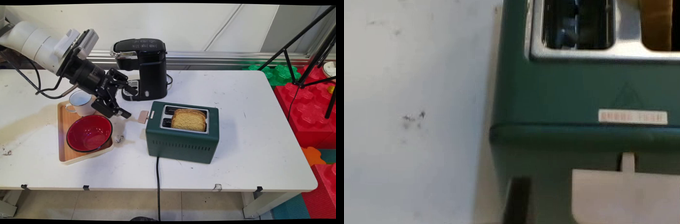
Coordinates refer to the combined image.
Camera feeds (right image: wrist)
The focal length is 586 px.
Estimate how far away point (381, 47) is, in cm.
49.0
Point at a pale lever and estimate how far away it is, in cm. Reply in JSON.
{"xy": [629, 199], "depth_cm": 26.2}
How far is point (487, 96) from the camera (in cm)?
46.2
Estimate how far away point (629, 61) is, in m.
0.273
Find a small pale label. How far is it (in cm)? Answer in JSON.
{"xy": [632, 117], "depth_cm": 25.7}
